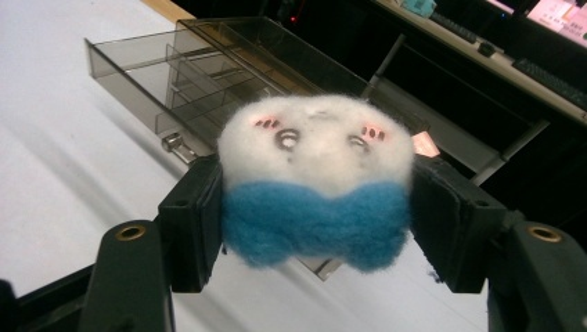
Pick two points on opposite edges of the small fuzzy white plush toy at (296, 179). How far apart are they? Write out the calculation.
True span ≈ 5.3 cm
Edge pixels: (223, 177), (408, 184)
Span in the image = √((408 - 223)² + (184 - 177)²) = 185 px
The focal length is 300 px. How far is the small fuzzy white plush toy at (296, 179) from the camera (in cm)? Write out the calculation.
Distance from the camera = focal length · true span / span in the image = 300 · 5.3 / 185 = 8.6 cm
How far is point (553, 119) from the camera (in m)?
0.927
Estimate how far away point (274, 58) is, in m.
0.359
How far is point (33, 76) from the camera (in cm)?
29.5
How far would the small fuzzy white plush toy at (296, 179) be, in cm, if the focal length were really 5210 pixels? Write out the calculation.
Distance from the camera = focal length · true span / span in the image = 5210 · 5.3 / 185 = 149.3 cm
